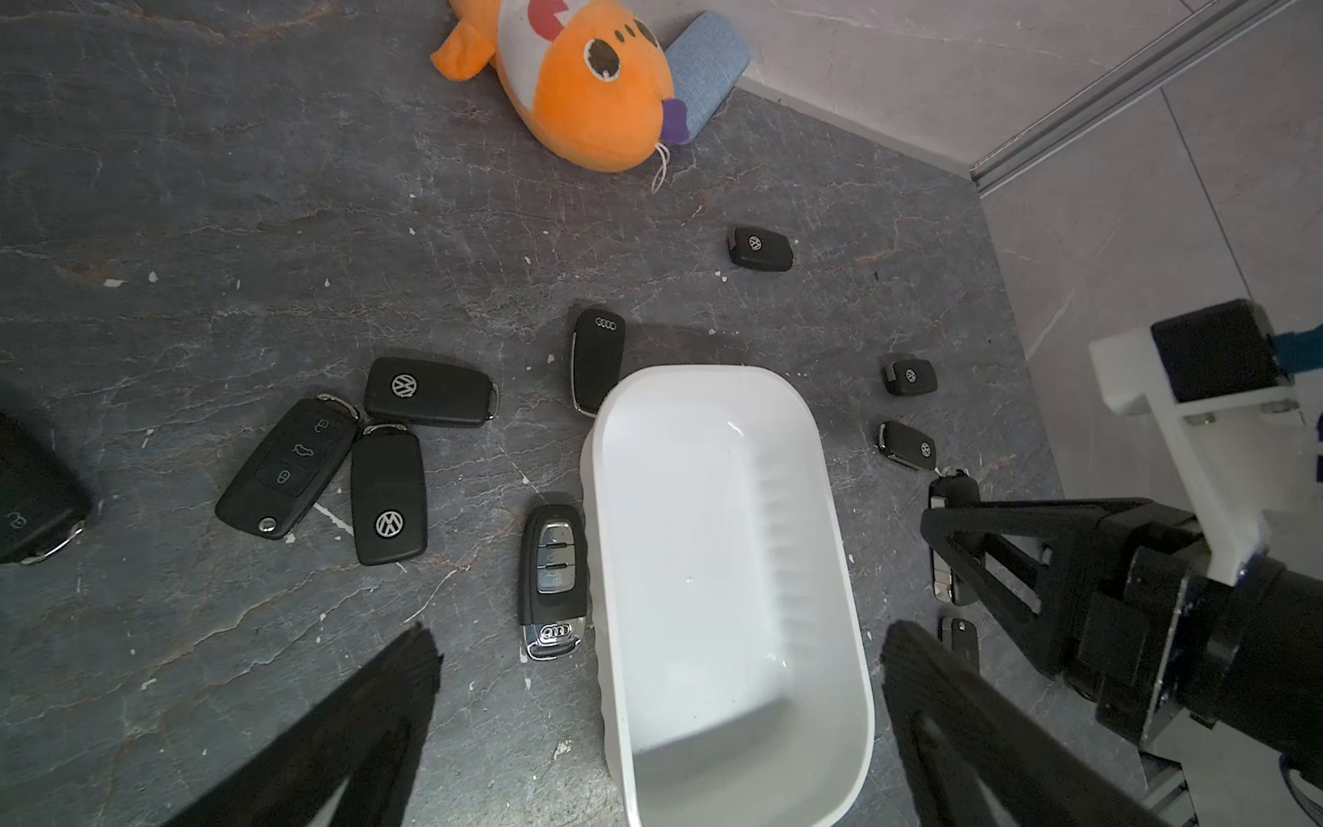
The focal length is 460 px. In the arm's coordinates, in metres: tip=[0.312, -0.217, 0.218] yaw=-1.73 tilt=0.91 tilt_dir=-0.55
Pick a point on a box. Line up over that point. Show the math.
Box: at (715, 536)
Where the gripper would land: (503, 605)
Gap right in the picture ≈ 0.143 m
Gap up in the picture ≈ 0.039 m
Picture right, in the arm's axes = (cos(yaw), sin(yaw)) = (cos(-1.73), sin(-1.73)) = (-0.159, -0.987)
Picture up, in the arm's axes = (-sin(yaw), cos(yaw)) = (0.987, -0.159)
Move = gap right × picture right + gap up × picture up = 0.143 × (-0.159, -0.987) + 0.039 × (0.987, -0.159) = (0.016, -0.147) m
Target = tip + move = (0.312, -0.217) + (0.016, -0.147) = (0.328, -0.364) m
Length of the move = √(0.016² + (-0.147)²) = 0.148 m
Already lined up (within 0.02 m)? 0.148 ≥ 0.02, so no
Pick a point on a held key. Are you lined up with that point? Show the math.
Held key: at (950, 491)
Where the gripper would land: (503, 605)
Gap right in the picture ≈ 0.208 m
Gap up in the picture ≈ 0.054 m
Picture right, in the arm's axes = (cos(yaw), sin(yaw)) = (cos(-1.73), sin(-1.73)) = (-0.159, -0.987)
Picture up, in the arm's axes = (-sin(yaw), cos(yaw)) = (0.987, -0.159)
Move = gap right × picture right + gap up × picture up = 0.208 × (-0.159, -0.987) + 0.054 × (0.987, -0.159) = (0.020, -0.214) m
Target = tip + move = (0.312, -0.217) + (0.020, -0.214) = (0.332, -0.431) m
Length of the move = √(0.020² + (-0.214)²) = 0.215 m
Lined up (within 0.02 m)? 0.215 ≥ 0.02, so no
